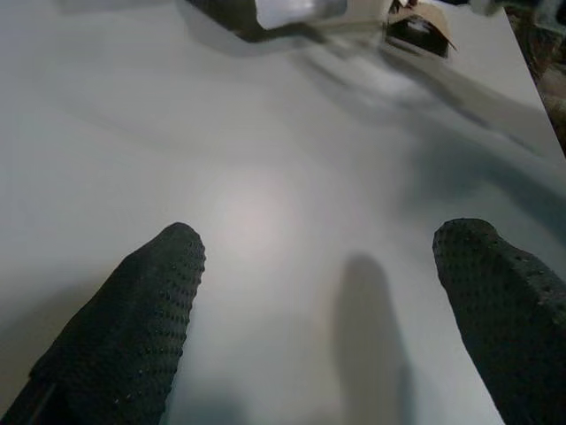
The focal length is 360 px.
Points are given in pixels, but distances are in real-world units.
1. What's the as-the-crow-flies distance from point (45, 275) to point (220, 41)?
165mm
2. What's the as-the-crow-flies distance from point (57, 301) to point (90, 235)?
23mm
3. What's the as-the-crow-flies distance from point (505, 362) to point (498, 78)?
266mm
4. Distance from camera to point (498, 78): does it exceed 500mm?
no
